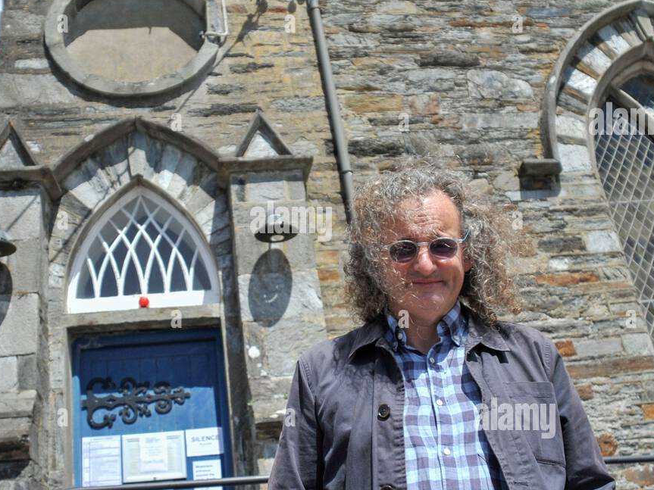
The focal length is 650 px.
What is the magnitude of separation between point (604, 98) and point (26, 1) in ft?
19.3

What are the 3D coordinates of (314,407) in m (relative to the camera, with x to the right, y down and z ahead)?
(-0.03, 0.44, 1.75)

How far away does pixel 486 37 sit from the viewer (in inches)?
263

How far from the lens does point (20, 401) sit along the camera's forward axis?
4.43 meters

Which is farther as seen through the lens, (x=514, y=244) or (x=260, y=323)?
(x=260, y=323)

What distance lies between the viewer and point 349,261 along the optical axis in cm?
215

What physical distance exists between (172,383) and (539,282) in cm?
326

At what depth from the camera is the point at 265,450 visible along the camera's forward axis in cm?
459

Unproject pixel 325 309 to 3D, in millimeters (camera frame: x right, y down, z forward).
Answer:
(-15, 528, 5315)

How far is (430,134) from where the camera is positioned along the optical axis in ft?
20.1

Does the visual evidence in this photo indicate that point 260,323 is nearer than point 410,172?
No

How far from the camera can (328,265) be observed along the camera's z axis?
17.8 ft

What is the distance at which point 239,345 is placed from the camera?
5100mm

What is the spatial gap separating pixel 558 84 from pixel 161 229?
160 inches

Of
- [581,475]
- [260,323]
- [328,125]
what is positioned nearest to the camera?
[581,475]

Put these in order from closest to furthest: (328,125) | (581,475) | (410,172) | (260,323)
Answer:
(581,475) < (410,172) < (260,323) < (328,125)

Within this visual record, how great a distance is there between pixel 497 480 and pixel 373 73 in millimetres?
5196

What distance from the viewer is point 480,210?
211 centimetres

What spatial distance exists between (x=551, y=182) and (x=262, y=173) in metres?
2.71

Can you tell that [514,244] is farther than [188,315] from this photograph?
No

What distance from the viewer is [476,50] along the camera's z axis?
21.6 ft

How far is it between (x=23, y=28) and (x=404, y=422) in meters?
5.85

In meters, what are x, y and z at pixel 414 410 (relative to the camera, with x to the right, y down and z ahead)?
(0.22, 0.43, 1.68)
